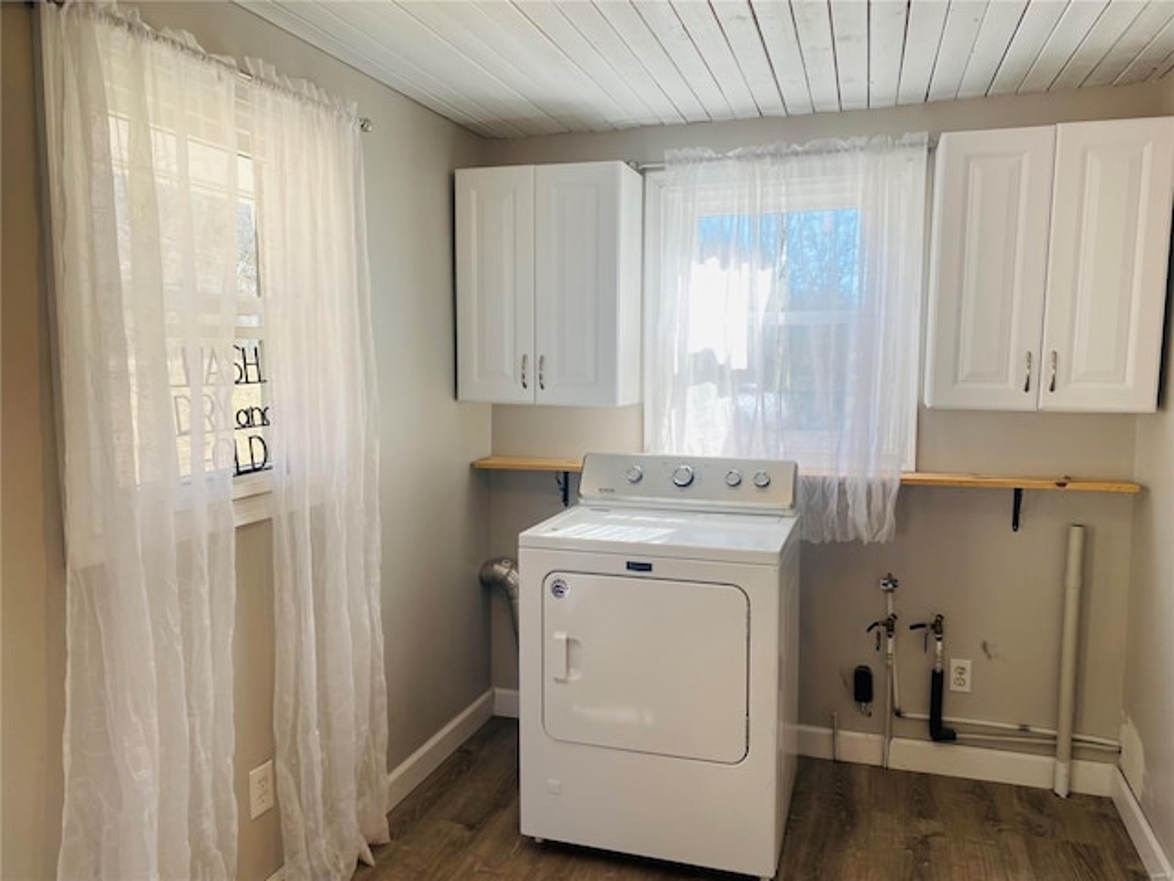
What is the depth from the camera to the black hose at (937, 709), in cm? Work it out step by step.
Opposite edges: (940, 669), (943, 742)
Physical size across the line of sight ~ 25.2 cm
Size in pixels = sqrt((943 - 940)**2 + (742 - 669)**2) = 73 px
Focal length ~ 880 px
Depth = focal length * physical size / size in pixels = 880 * 25.2 / 73 = 303.8 cm
